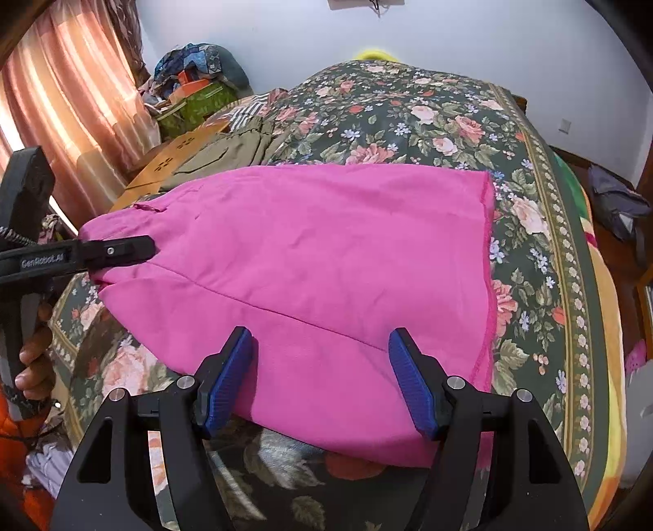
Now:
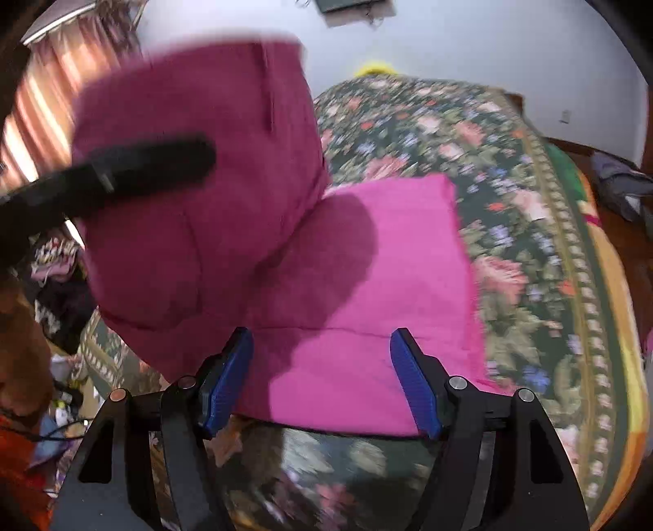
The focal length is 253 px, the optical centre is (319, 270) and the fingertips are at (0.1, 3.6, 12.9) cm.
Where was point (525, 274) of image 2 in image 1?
[513, 300]
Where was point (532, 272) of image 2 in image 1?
[523, 297]
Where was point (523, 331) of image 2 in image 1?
[507, 368]
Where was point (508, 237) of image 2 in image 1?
[500, 251]
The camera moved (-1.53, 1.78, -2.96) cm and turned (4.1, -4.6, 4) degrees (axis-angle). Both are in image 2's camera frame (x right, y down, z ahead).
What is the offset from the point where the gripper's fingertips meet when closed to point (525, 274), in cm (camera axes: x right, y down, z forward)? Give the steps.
In image 1: (513, 300)
Lens distortion: too large to triangulate
Estimated depth ≈ 16.3 cm
Right of the camera ≈ 17.7 cm
Down from the camera ≈ 0.3 cm
Offset = (right, down, depth) − fingertips = (17.7, 0.3, 16.3) − (0.1, 3.6, 12.9) = (17.6, -3.3, 3.4) cm
Between the fingers? no
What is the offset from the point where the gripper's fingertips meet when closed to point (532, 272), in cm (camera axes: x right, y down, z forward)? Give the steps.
In image 1: (523, 297)
Lens distortion: too large to triangulate
Estimated depth ≈ 16.6 cm
Right of the camera ≈ 19.2 cm
Down from the camera ≈ 0.1 cm
Offset = (right, down, depth) − fingertips = (19.2, 0.1, 16.6) − (0.1, 3.6, 12.9) = (19.1, -3.5, 3.7) cm
Between the fingers? no
